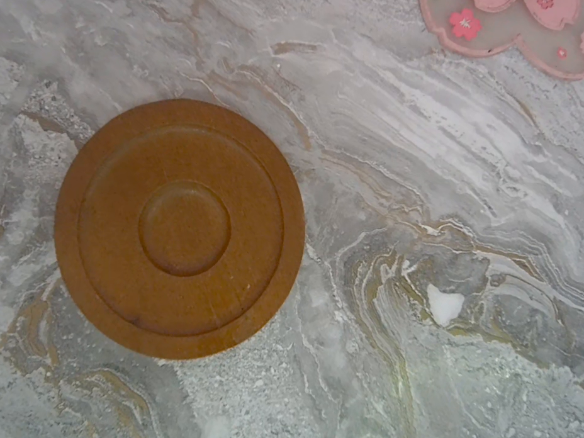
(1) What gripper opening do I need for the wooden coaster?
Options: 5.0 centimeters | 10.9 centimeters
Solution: 10.9 centimeters
